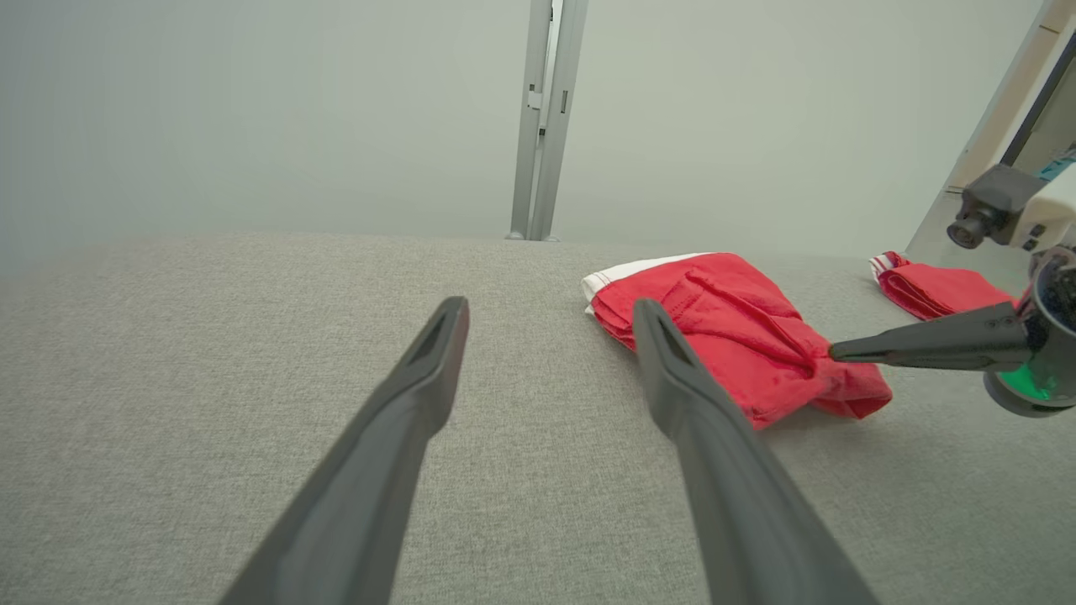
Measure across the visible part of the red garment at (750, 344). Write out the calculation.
Physical size ~ 18.1 cm
Endpoints: (638, 273), (863, 416)
Apparent size = sqrt((863 - 638)**2 + (416 - 273)**2) = 267 px
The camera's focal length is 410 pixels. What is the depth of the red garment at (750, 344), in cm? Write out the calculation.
Depth = focal length * physical size / apparent size = 410 * 18.1 / 267 = 27.8 cm
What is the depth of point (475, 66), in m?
0.646
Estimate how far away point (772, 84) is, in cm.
72.8
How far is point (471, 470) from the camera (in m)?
0.212
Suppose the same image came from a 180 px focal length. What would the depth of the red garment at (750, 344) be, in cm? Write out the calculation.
Depth = focal length * physical size / apparent size = 180 * 18.1 / 267 = 12.2 cm
